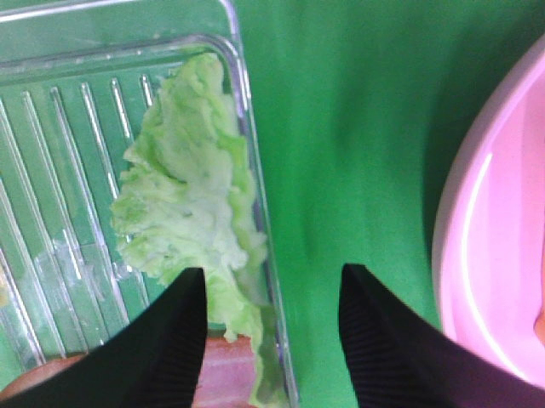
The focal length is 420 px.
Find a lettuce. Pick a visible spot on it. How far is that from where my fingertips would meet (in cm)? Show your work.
Where the fingertips would meet: at (270, 295), depth: about 12.1 cm
Lettuce: at (182, 207), depth: about 16.7 cm
Ahead = object depth - fingertip depth = 16.7 - 12.1 = 4.6 cm
Right of the fingertips: about -3.5 cm
Down from the fingertips: about -2.3 cm
Straight-line distance = sqrt(ahead^2 + right^2 + down^2) = sqrt(4.6^2 + (-3.5)^2 + (-2.3)^2) = 6.2 cm
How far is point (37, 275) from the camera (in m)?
0.179
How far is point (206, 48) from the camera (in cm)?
14.7
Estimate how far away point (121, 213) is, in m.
0.169
